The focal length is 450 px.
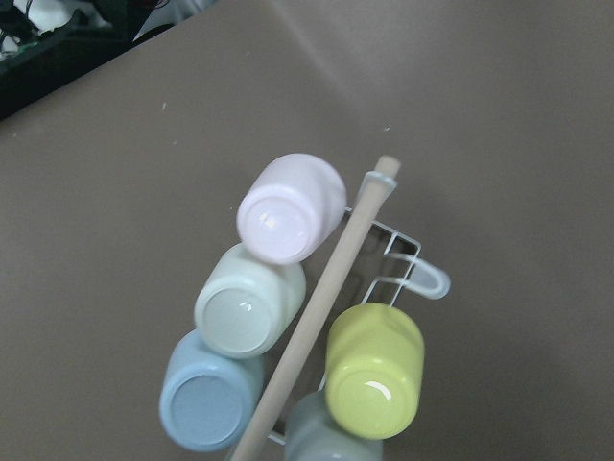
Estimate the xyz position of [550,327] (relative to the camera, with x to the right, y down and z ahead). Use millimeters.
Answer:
(234, 91, 429)

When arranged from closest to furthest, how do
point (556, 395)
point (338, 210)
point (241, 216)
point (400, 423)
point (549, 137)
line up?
point (400, 423)
point (241, 216)
point (338, 210)
point (556, 395)
point (549, 137)

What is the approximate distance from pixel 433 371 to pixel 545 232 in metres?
0.176

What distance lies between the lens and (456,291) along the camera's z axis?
0.437 meters

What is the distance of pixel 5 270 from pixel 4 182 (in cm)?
9.2

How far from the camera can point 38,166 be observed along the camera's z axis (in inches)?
18.38

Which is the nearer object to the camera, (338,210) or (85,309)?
(338,210)

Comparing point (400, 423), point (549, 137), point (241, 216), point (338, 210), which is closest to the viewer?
point (400, 423)

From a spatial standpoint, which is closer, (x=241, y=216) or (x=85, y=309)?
(x=241, y=216)

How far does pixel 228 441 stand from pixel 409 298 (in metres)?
0.229

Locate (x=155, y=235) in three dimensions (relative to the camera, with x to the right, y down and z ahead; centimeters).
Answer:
(-15.4, 0.3, 45.3)

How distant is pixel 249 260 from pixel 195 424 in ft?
0.349

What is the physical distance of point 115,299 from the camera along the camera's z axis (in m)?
0.446

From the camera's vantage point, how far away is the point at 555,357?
425 millimetres

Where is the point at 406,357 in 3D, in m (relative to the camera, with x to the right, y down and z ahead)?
(0.063, 0.080, 0.285)

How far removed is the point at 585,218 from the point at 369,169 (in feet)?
0.719

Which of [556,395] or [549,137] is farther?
[549,137]

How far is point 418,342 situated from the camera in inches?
12.48

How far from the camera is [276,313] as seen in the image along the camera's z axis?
283 mm

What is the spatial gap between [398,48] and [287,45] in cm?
11.8

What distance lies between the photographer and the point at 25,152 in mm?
470

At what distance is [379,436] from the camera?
27.4 centimetres

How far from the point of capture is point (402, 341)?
29.9 centimetres
